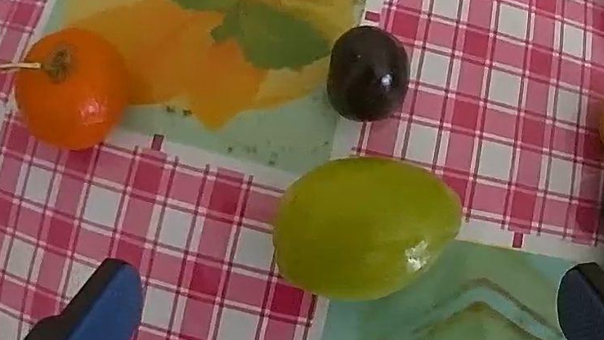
the green fruit seen at (362, 225) width estimate ... 0.051 m
distance camera to the green fruit seen at (362, 225) ... 0.126 m
depth at the small orange fruit seen at (72, 81) ... 0.129 m
